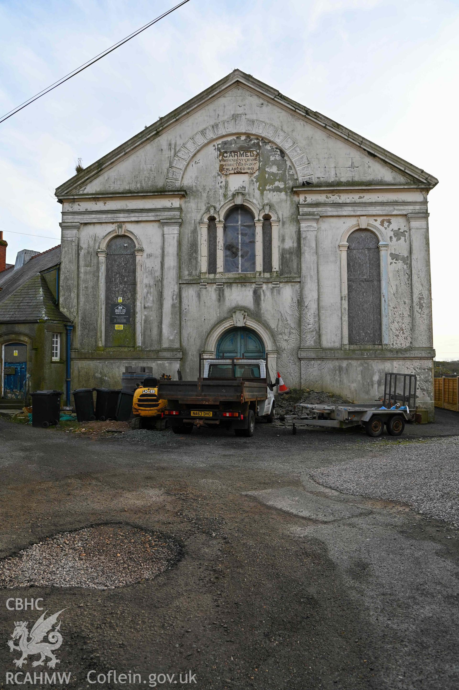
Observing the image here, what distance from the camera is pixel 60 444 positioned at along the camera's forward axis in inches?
442

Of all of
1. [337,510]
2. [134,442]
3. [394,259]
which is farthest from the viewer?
[394,259]

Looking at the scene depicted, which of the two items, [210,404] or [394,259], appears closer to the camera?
[210,404]

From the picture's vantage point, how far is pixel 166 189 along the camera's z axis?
18.0m

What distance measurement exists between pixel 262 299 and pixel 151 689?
15.5 meters

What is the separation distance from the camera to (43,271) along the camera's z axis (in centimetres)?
1881

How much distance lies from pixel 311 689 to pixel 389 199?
17.3 meters

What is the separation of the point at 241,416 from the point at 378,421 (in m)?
3.73

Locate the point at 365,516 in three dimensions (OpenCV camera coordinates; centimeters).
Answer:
(156, 197, 561)

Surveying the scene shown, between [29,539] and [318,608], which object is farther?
[29,539]

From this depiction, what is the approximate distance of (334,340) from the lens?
17.2m

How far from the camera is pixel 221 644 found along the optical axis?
298 cm

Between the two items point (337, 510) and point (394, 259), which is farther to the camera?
point (394, 259)

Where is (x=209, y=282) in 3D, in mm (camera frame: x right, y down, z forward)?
(-744, -2266, 17766)

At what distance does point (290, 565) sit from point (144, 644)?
63.4 inches

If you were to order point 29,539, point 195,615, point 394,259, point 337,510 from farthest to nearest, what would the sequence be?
point 394,259
point 337,510
point 29,539
point 195,615

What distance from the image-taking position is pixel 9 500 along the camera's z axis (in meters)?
6.14

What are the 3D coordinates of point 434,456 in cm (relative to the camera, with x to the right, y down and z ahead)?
(375, 203, 892)

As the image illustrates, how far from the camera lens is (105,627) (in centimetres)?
312

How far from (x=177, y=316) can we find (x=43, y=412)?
575 centimetres

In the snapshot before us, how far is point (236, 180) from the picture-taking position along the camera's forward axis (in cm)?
1806

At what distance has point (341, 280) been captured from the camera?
17406 millimetres

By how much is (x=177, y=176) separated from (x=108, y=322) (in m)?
6.05
